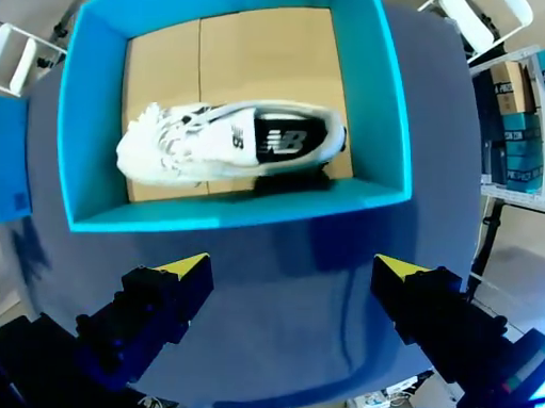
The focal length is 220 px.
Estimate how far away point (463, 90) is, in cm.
33.6
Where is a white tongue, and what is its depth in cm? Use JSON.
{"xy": [225, 141], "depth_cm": 20.0}
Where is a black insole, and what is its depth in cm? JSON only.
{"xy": [282, 139], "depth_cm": 26.3}
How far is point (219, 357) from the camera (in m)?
0.336
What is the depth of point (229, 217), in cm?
17.4
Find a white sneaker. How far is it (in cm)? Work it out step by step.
Location: (189, 144)
Opposite edges: (229, 104), (231, 178)
Apparent size = sqrt((231 - 229)^2 + (178 - 104)^2) = 74 px
Physical size: about 7.0 cm
Distance = focal length * physical size / apparent size = 220 * 7.0 / 74 = 20.8 cm
